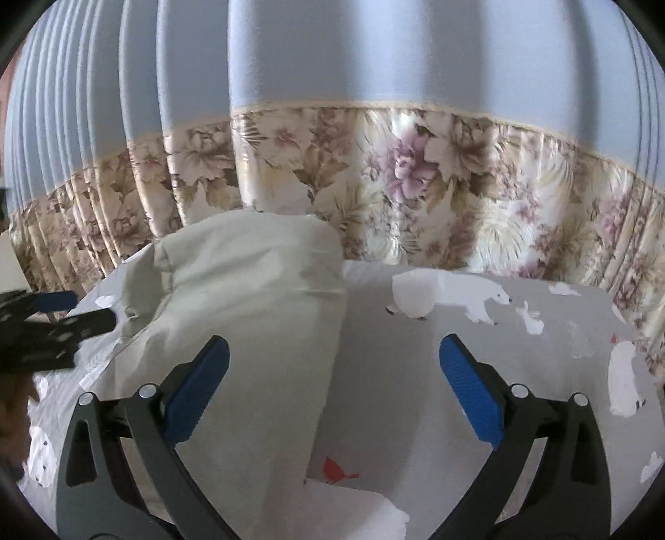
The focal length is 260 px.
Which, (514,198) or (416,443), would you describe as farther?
(514,198)

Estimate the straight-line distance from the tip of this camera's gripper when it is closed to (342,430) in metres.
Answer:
0.12

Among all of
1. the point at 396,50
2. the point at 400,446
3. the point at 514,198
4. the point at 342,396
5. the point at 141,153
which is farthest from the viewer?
the point at 141,153

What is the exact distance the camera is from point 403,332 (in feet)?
0.91

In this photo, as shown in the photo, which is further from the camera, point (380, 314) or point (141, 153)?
point (141, 153)

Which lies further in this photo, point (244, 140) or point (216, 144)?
point (216, 144)

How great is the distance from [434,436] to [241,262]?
8.95 inches

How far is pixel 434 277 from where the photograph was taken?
1.176 ft

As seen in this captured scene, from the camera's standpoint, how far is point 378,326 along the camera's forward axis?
0.943 feet

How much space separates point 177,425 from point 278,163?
1.271ft

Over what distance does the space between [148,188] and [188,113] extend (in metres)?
0.20

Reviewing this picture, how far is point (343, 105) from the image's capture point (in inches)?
14.66

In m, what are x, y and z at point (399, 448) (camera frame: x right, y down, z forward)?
(0.054, 0.150, 0.165)

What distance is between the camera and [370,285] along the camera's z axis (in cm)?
35.2

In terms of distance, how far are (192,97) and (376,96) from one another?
13.20 inches

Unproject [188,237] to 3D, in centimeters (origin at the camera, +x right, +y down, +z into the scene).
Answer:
(-14.3, -2.8, 22.5)

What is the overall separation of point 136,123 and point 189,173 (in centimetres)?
19.8

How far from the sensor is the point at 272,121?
0.34m

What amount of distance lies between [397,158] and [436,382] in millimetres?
315

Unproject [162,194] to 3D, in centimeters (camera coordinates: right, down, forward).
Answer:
(-40.2, -16.8, 48.9)

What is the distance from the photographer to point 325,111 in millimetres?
376

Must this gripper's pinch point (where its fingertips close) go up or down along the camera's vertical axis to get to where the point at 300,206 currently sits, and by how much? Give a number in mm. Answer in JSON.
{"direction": "up", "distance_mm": 139}

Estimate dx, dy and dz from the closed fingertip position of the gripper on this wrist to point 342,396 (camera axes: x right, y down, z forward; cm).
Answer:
(0.8, 8.4, 8.6)

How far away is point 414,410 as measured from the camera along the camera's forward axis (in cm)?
19.5

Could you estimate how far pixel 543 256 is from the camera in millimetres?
350

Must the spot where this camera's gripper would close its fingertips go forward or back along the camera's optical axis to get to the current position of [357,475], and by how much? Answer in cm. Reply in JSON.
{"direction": "forward", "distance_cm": 2.0}

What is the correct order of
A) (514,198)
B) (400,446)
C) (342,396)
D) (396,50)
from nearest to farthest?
1. (400,446)
2. (342,396)
3. (396,50)
4. (514,198)
